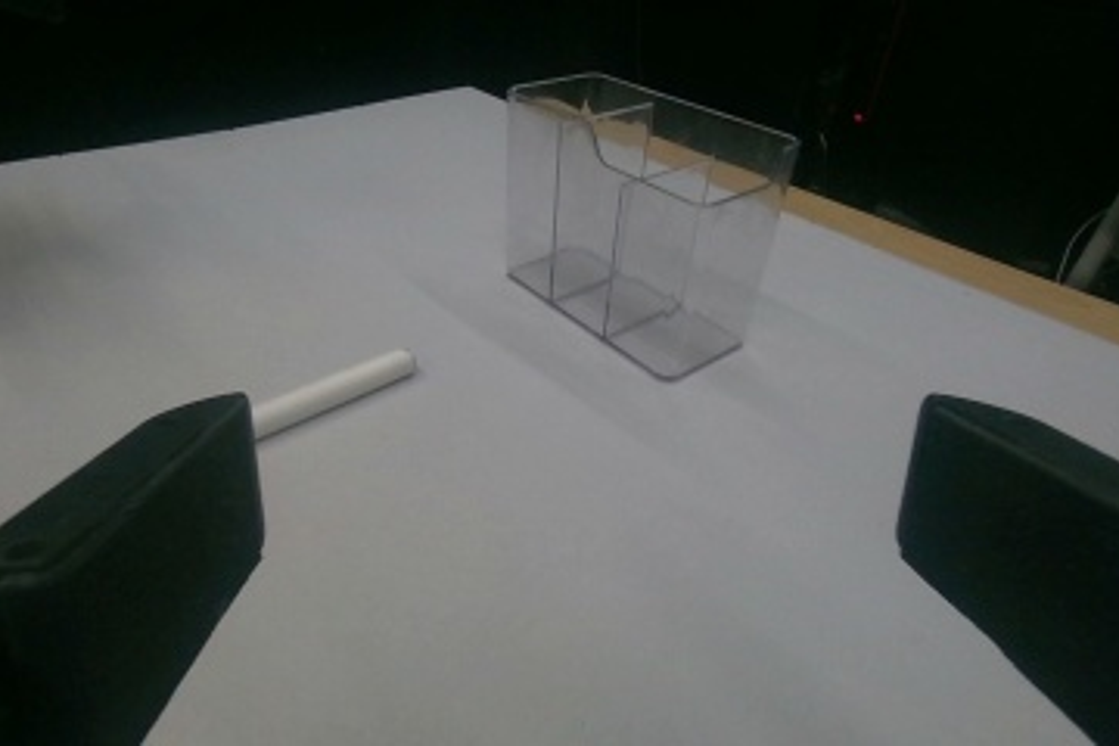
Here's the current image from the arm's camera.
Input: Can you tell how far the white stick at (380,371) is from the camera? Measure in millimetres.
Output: 290 mm.
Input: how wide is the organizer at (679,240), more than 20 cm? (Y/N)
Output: N.
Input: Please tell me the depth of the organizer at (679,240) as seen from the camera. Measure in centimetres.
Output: 26.7 cm.
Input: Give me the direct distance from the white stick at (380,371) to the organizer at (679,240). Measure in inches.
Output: 5.3 in.
